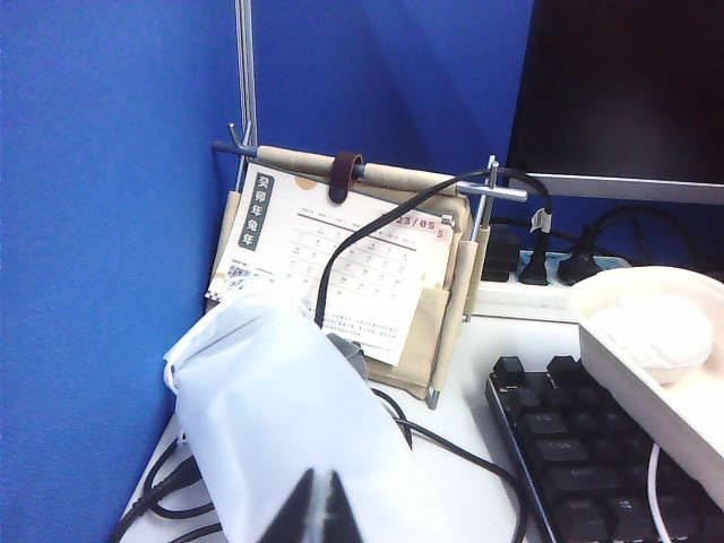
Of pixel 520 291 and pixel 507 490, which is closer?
pixel 507 490

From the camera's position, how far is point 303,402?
0.275 m

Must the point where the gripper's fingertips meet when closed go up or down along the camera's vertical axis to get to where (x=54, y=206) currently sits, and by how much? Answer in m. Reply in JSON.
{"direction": "up", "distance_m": 0.065}

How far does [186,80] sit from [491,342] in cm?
31.2

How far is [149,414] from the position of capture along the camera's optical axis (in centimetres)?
31.1

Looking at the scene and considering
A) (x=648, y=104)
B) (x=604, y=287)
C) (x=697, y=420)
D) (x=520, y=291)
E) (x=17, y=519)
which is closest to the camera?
(x=17, y=519)

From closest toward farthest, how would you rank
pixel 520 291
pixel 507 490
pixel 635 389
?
pixel 635 389, pixel 507 490, pixel 520 291

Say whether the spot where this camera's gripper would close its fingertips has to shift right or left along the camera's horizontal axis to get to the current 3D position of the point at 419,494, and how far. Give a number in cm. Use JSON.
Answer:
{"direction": "right", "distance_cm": 3.1}

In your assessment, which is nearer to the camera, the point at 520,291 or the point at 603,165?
the point at 603,165

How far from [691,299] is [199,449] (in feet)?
1.042

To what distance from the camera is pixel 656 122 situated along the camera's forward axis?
0.375m

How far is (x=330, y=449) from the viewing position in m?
0.250

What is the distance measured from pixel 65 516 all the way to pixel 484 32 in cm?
48.3

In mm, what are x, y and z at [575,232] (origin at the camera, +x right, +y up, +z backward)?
(208, 41, -527)

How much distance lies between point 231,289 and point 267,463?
7.06 inches

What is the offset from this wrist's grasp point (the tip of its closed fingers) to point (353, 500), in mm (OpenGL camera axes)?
(1, -66, -139)

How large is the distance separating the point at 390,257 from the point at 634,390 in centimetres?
17.3

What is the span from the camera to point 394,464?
24.7cm

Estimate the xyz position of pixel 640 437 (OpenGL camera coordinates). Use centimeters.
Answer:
(15.5, -9.5, -29.8)

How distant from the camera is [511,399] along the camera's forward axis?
12.90 inches

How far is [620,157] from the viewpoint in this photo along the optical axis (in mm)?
387

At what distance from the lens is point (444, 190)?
357mm

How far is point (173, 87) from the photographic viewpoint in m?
0.330

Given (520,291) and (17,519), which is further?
(520,291)

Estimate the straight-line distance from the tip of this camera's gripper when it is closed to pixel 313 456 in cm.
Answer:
16.1

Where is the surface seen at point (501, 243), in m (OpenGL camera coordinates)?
(0.116, 0.026, -0.460)

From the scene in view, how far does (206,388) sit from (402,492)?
12.8 cm
